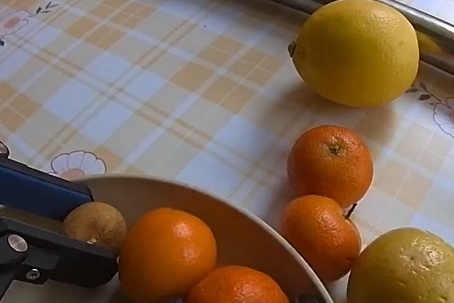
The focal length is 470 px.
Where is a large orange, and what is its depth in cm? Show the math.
Position in the image: (167, 251)
Edges: (123, 292), (202, 220)
Size in the image = sqrt((202 - 123)^2 + (292 - 220)^2) = 107 px
Real size: about 4.1 cm
Depth = focal length * real size / size in the image = 470 * 4.1 / 107 = 18.0 cm
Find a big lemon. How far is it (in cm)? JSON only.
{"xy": [355, 52], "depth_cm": 20.9}
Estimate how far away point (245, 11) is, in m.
0.30
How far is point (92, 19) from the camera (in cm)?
30.8
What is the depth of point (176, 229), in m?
0.17
